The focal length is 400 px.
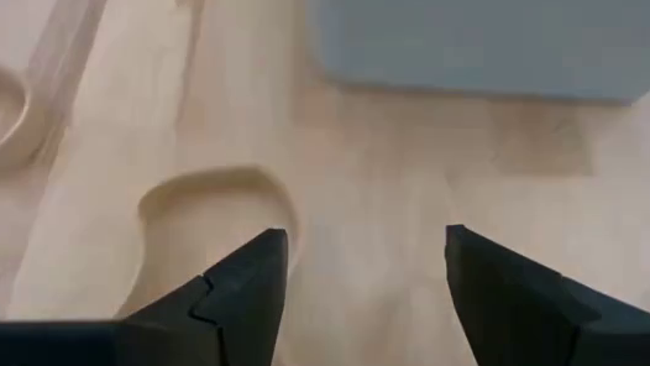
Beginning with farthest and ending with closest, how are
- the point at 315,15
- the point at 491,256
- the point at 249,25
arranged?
the point at 249,25, the point at 315,15, the point at 491,256

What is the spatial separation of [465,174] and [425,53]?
54mm

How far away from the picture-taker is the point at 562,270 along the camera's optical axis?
0.523ft

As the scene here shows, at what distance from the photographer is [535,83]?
0.18 m

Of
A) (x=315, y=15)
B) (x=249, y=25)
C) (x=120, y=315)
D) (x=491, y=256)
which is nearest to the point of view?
(x=491, y=256)

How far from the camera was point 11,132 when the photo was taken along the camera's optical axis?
0.525 feet

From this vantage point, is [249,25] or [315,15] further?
[249,25]

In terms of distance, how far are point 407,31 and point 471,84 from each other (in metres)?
0.05

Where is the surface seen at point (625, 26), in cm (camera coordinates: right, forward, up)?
(11.6, 15.0, 6.0)

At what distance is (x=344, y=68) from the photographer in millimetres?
179

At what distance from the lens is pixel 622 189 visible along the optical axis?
0.582ft

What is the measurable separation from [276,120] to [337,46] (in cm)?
4.1

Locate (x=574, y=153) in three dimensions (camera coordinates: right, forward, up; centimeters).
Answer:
(11.5, 18.3, 1.4)

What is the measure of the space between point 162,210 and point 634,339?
0.15m

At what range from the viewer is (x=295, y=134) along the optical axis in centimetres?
17.3

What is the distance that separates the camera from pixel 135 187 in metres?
0.16

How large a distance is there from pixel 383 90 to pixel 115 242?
130mm

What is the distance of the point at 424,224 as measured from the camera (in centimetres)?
16.2

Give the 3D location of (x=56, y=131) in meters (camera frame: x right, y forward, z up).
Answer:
(-0.110, 0.163, 0.021)

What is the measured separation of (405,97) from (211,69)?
0.09 metres

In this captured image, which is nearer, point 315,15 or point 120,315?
point 120,315

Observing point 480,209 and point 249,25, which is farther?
point 249,25

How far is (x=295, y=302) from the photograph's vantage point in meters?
0.14
